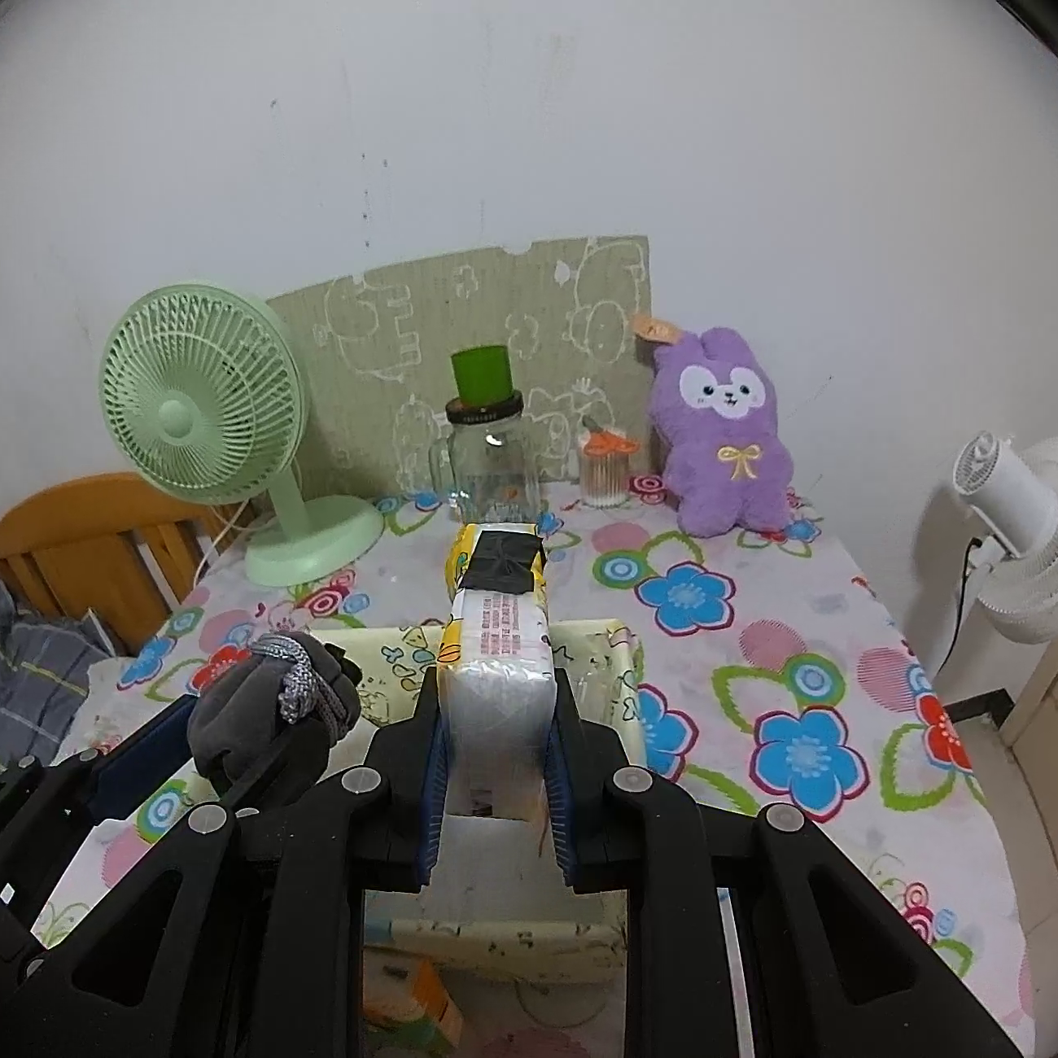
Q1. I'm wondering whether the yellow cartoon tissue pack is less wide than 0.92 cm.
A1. Nope.

